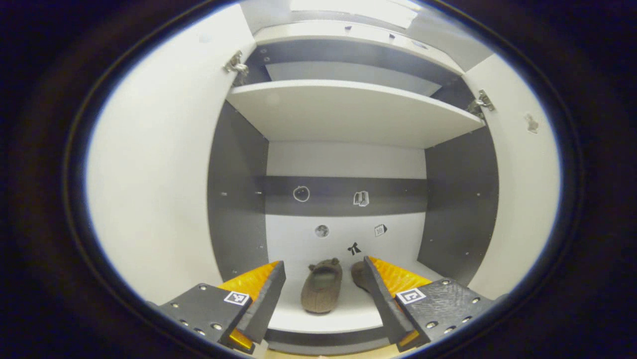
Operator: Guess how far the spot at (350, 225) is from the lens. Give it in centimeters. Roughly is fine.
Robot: The depth is 42 cm.
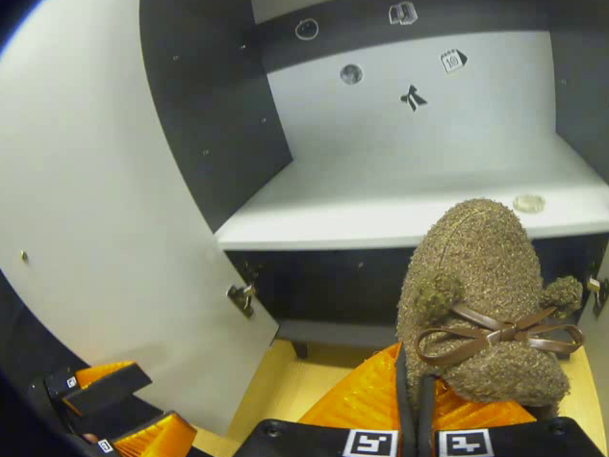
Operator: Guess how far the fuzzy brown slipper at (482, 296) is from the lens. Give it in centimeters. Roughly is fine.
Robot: The depth is 11 cm.
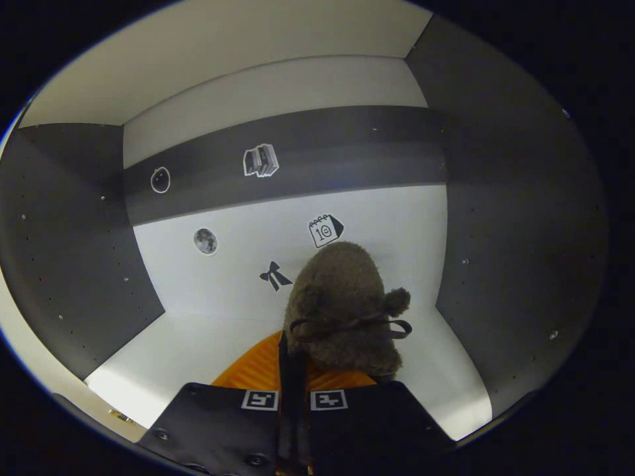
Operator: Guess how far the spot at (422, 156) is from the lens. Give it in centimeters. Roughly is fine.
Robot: The depth is 22 cm.
